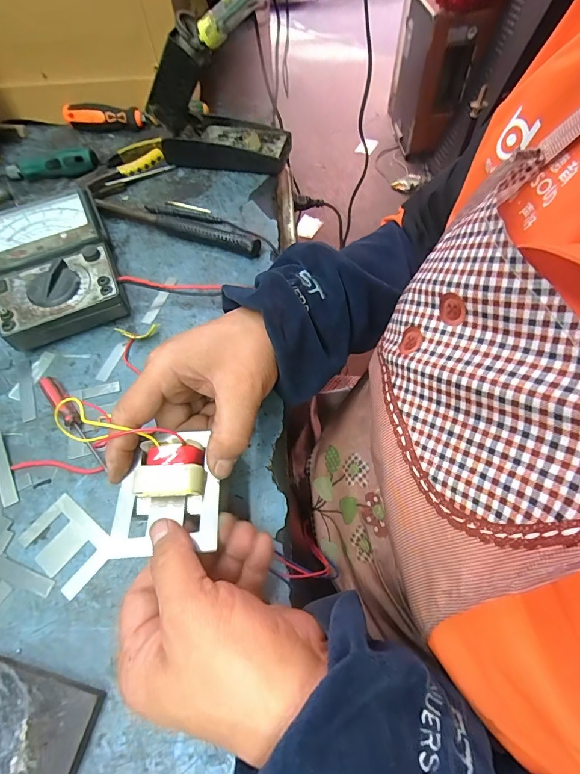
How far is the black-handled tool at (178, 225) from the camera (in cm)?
44.3
